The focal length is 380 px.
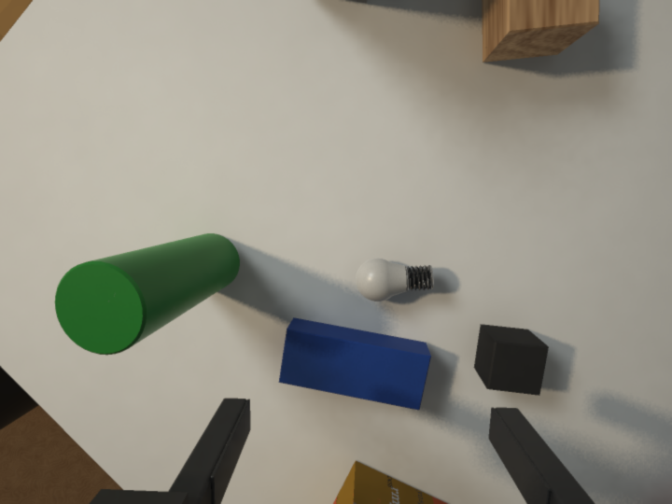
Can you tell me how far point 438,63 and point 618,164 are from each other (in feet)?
0.303

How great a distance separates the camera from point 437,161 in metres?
0.175

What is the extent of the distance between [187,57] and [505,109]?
14.9cm

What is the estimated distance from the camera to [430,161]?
17.5 cm

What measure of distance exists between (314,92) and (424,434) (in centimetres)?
17.9

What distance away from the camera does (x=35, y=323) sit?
0.675 feet

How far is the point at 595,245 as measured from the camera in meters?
0.175

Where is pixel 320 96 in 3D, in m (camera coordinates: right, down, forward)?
(-0.007, -0.072, 0.175)

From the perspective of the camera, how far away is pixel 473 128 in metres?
0.171

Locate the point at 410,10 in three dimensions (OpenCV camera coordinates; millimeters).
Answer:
(33, -107, 166)

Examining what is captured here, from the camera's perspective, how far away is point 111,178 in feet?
0.623

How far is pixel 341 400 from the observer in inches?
7.76

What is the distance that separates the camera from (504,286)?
0.181 m

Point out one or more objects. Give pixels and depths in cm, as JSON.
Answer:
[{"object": "cube", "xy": [511, 359], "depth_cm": 16.3}, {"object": "cylinder", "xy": [141, 290], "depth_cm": 11.0}, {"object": "block", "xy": [355, 363], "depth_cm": 17.5}, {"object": "bulb", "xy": [391, 279], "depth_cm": 16.7}]

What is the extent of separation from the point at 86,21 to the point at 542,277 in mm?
249
